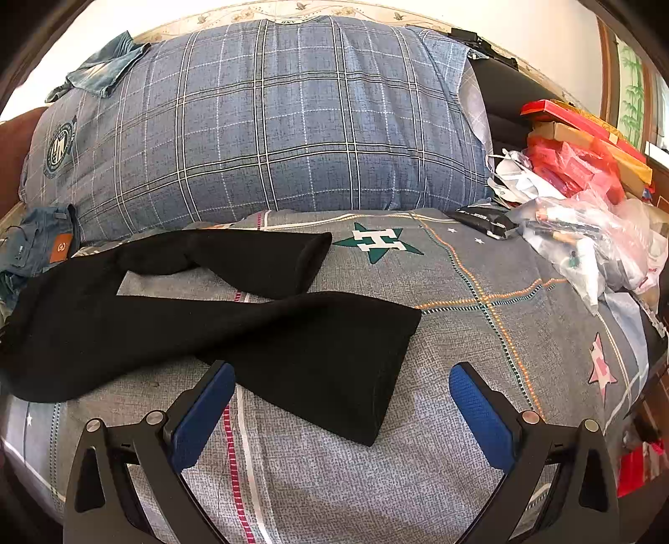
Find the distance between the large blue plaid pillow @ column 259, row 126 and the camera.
15.0 inches from the camera.

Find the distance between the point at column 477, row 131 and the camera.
17.4 inches from the camera.

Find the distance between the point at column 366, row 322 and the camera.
7.8 inches from the camera.

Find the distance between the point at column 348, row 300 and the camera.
7.9 inches from the camera.

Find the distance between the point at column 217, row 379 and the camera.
3.5 inches from the camera.

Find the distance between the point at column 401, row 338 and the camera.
7.6 inches from the camera.

